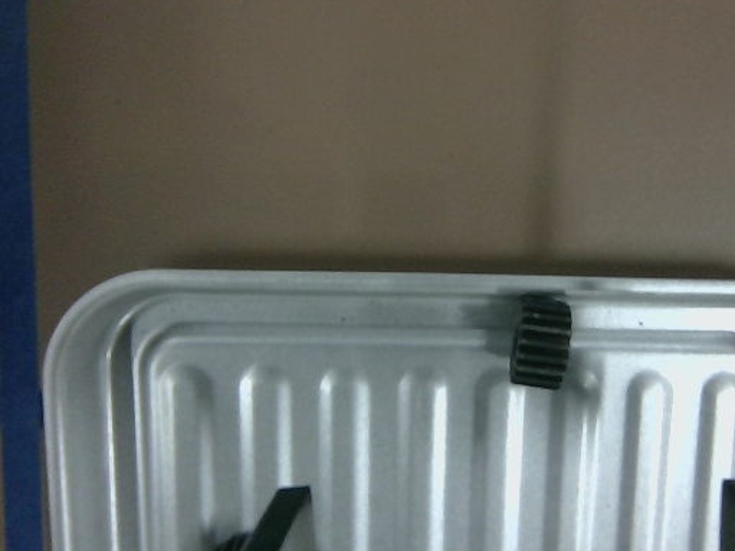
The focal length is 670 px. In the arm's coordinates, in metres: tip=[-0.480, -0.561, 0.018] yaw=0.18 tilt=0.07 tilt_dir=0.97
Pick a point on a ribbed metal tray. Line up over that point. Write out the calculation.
Ribbed metal tray: pixel (203, 390)
Going straight down, the gripper lands at: (504, 469)
Gap right in the picture ~ -0.078 m
Gap up in the picture ~ 0.024 m
Picture right, in the arm's axes = (cos(yaw), sin(yaw)) = (cos(0.18), sin(0.18)) = (0.984, 0.179)
Picture up, in the arm's axes = (-sin(yaw), cos(yaw)) = (-0.179, 0.984)
Move = gap right * picture right + gap up * picture up = -0.078 * (0.984, 0.179) + 0.024 * (-0.179, 0.984) = (-0.081, 0.010) m
Goal = tip + move = (-0.480, -0.561) + (-0.081, 0.010) = (-0.561, -0.551) m
Length of the move = sqrt((-0.081)**2 + 0.010**2) = 0.082 m
Lined up before moving (within 0.02 m)? 0.082 >= 0.02, so no
